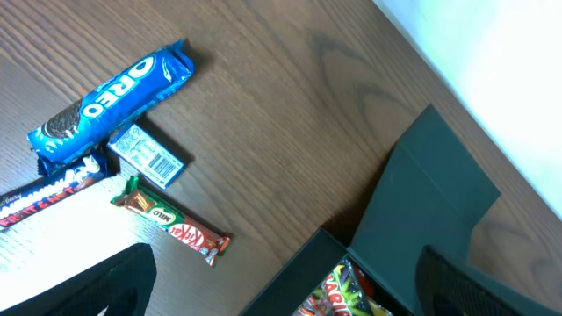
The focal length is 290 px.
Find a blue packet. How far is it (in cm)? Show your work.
Location: (126, 96)
Edge pixels: (37, 156), (185, 56)
Apparent size = √((185 − 37)² + (156 − 56)²) = 179 px
Actual size ≈ 17.3 cm
Distance = focal length × actual size ÷ apparent size = 290 × 17.3 ÷ 179 = 28.0 cm
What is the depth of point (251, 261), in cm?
37.5
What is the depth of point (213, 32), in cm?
34.1
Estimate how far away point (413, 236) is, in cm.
37.4
